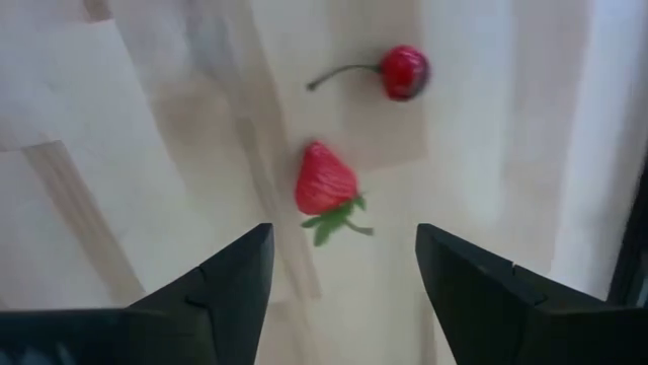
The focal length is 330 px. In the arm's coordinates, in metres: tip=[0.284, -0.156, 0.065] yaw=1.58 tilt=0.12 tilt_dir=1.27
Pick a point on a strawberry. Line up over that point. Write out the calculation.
Strawberry: pixel (326, 179)
Spot straight below the gripper: (328, 167)
Error right in the picture ≈ -0.001 m
Error up in the picture ≈ -0.007 m
Picture right, in the arm's axes = (cos(yaw), sin(yaw)) = (cos(1.58), sin(1.58)) = (-0.009, 1.000)
Picture up, in the arm's axes = (-sin(yaw), cos(yaw)) = (-1.000, -0.009)
Move = error right × picture right + error up × picture up = -0.001 × (-0.009, 1.000) + (-0.007) × (-1.000, -0.009) = (0.007, -0.001) m
Goal = tip + move = (0.284, -0.156) + (0.007, -0.001) = (0.291, -0.157) m
Distance to move = √(0.007² + (-0.001)²) = 0.007 m
Lined up to begin with (within 0.02 m)? 0.007 < 0.02, so yes
